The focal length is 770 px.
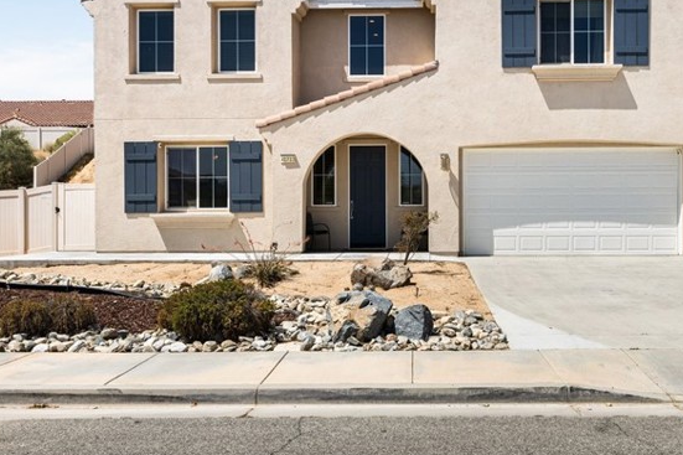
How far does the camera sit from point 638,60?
1587 centimetres

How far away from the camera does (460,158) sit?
16.5 metres

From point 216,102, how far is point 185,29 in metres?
1.81

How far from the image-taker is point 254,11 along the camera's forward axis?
1733cm

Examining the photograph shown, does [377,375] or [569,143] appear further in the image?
[569,143]

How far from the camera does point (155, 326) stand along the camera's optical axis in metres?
10.6

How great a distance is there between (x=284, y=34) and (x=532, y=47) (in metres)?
5.50

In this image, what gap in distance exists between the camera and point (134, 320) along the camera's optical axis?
10916 mm

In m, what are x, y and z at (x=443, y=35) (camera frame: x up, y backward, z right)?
(4.10, -16.14, 2.17)

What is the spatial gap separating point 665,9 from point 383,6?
20.1 feet

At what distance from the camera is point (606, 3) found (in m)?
16.0

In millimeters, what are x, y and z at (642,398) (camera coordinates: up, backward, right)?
(-1565, -7141, 2774)

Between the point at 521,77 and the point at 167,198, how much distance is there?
8.39 metres

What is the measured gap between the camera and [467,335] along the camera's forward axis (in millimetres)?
9796

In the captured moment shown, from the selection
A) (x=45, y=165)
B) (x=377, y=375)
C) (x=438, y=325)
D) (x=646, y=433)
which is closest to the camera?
(x=646, y=433)

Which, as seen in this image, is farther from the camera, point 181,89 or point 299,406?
point 181,89

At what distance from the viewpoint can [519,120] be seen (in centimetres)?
1614

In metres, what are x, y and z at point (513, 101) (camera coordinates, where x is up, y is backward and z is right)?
(2.69, -16.13, 3.66)

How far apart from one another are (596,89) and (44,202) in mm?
13179

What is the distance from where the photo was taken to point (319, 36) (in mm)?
18174

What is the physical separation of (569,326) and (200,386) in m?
5.17

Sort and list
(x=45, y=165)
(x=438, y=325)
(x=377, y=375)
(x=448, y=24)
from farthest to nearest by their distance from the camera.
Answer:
(x=45, y=165) → (x=448, y=24) → (x=438, y=325) → (x=377, y=375)

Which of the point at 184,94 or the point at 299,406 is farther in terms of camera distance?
the point at 184,94
